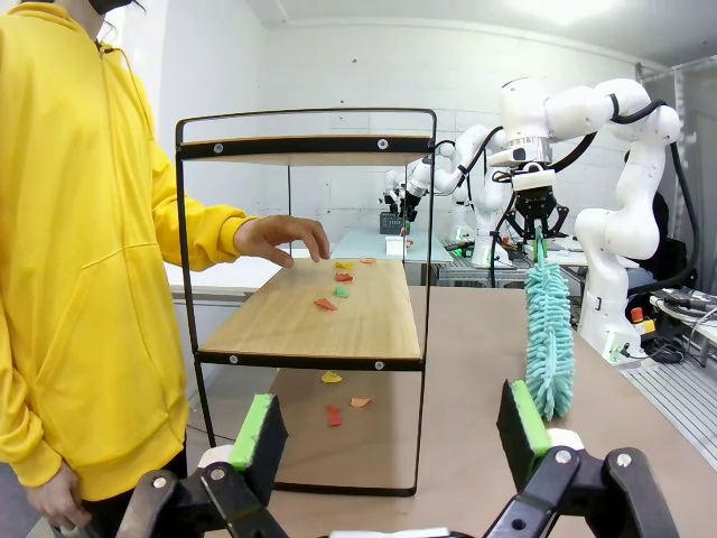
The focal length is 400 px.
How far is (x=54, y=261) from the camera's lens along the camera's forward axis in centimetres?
32.4

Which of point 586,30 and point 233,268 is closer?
point 233,268

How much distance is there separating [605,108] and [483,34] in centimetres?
328.9

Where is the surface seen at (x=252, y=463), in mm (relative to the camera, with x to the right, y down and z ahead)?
(-34, 51, 108)

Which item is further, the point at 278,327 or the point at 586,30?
the point at 586,30

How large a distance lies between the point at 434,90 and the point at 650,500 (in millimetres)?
3723

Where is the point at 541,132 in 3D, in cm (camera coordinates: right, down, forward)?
(32.3, -28.9, 66.0)

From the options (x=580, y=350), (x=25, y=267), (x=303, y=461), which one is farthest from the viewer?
(x=580, y=350)

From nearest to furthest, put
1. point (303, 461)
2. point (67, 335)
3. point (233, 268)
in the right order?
point (67, 335) → point (303, 461) → point (233, 268)

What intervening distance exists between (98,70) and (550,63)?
13.132ft

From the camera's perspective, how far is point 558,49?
3.150m

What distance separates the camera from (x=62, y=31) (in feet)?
0.925

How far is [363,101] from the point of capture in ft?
10.823

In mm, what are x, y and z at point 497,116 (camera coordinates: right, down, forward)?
(1195, -1580, 3321)

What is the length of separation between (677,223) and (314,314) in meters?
3.747

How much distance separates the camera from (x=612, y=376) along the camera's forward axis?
0.604 meters

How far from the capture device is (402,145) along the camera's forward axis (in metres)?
0.283

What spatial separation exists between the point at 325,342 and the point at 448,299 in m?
0.700

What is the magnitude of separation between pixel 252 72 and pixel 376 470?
333.3 cm

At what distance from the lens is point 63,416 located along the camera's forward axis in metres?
0.338

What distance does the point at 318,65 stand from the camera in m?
3.213

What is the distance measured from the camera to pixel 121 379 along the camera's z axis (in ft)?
1.364

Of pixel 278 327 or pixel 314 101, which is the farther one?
pixel 314 101
